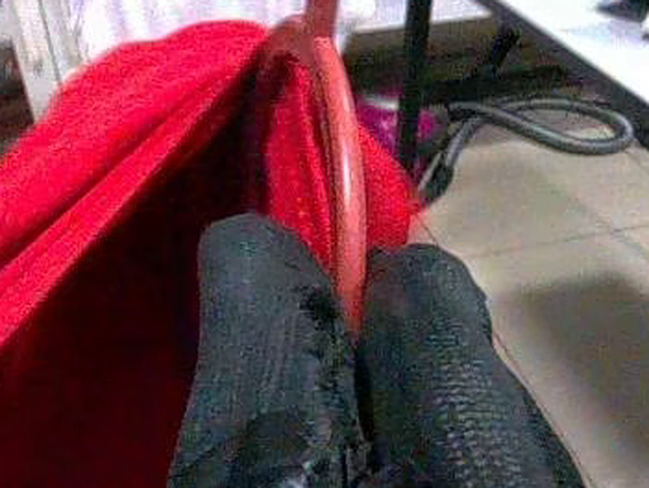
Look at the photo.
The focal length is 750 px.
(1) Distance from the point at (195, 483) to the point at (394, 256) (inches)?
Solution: 1.4 in
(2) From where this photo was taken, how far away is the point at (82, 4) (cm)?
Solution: 84.5 cm
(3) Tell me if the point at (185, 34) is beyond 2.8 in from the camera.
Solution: yes
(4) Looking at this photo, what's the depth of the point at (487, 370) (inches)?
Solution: 2.7 in
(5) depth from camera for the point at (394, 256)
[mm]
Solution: 84 mm
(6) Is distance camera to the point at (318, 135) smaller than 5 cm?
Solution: no
